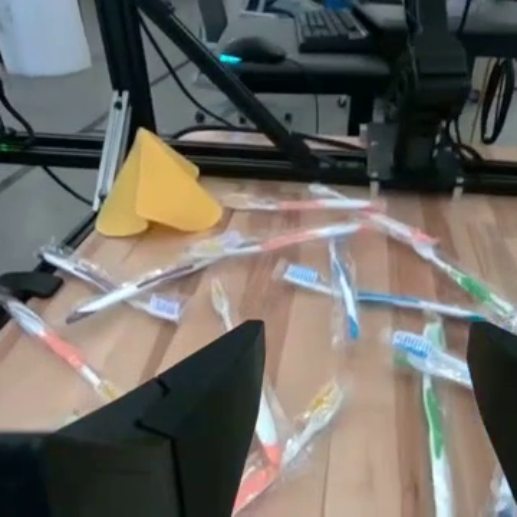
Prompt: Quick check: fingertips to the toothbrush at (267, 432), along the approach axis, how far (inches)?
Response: around 5.6 inches

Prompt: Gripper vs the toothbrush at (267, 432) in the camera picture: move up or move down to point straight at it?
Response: down

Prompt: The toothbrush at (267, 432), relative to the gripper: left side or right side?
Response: left

